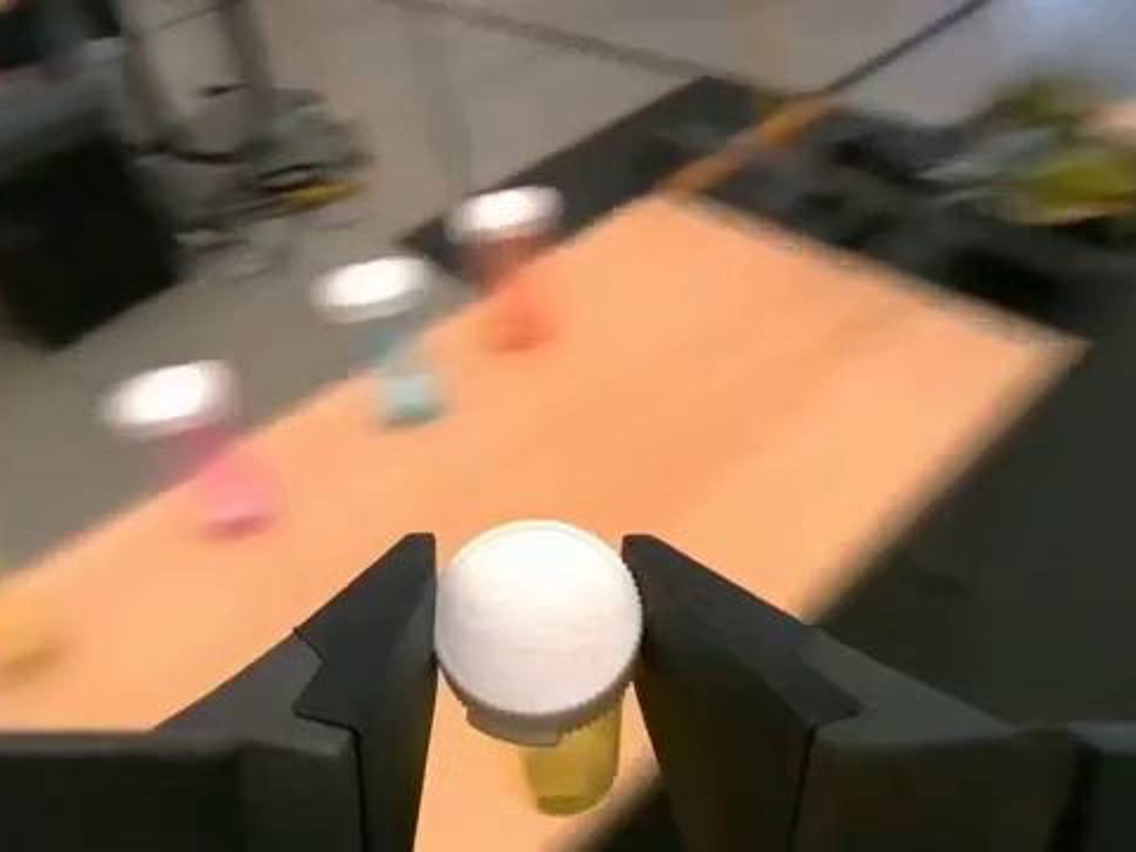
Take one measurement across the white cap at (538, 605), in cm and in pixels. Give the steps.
Physical size ≈ 2.7 cm
Opposite edges: (538, 521), (538, 744)
Apparent size = 744 - 521 = 223 px
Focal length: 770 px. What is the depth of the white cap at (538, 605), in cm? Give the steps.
Distance from the camera = focal length × physical size / apparent size = 770 × 2.7 / 223 = 9.3 cm
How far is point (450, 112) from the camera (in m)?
2.815
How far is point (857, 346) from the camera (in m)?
0.296
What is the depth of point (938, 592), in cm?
37.7
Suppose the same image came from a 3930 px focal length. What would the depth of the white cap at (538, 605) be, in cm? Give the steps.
Distance from the camera = focal length × physical size / apparent size = 3930 × 2.7 / 223 = 47.6 cm
